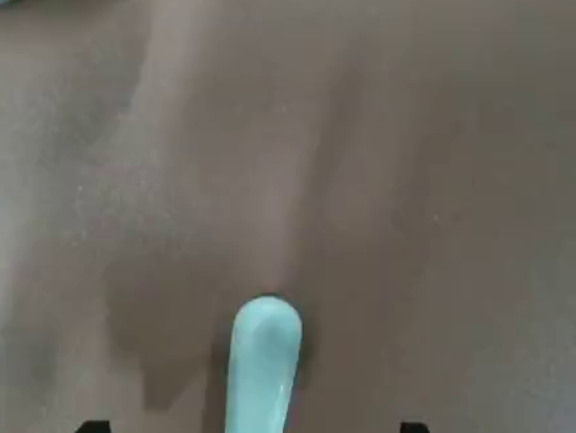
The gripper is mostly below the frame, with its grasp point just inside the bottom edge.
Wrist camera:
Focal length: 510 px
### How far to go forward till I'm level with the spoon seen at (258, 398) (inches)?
Counting only the direction the gripper points, the spoon seen at (258, 398) is ahead of the jaw tips by 0.4 inches.

